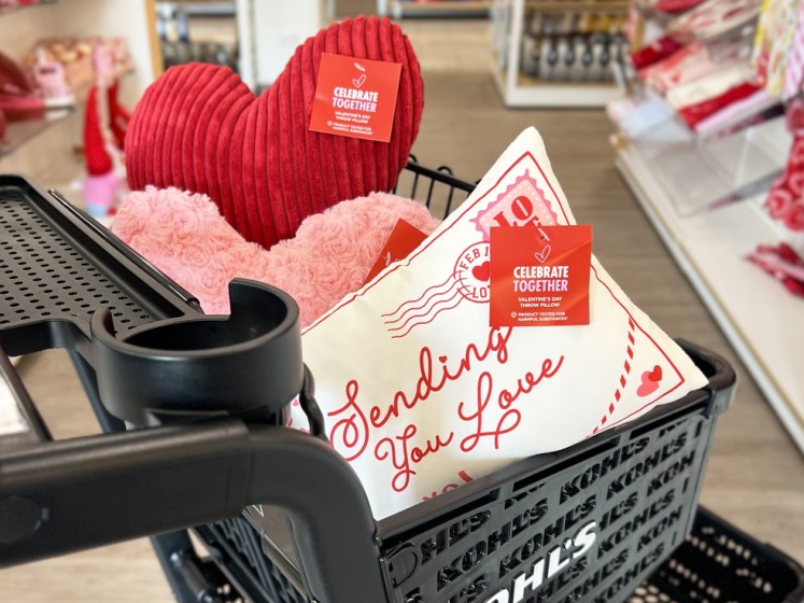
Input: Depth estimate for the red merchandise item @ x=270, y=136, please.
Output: Relative to the camera, the red merchandise item @ x=270, y=136 sits at a depth of 161.2 centimeters.
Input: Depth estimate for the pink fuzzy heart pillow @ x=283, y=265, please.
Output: Relative to the camera, the pink fuzzy heart pillow @ x=283, y=265 sits at a depth of 153.8 centimeters.
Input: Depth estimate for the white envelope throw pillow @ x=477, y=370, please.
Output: Relative to the camera, the white envelope throw pillow @ x=477, y=370 sits at a depth of 133.2 centimeters.
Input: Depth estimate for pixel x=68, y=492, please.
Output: Relative to the camera, pixel x=68, y=492 sits at a depth of 96.1 centimeters.
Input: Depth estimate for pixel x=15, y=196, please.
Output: Relative to the camera, pixel x=15, y=196 sits at a depth of 152.8 centimeters.
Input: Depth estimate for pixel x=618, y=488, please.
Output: Relative to the camera, pixel x=618, y=488 sits at a depth of 147.6 centimeters.
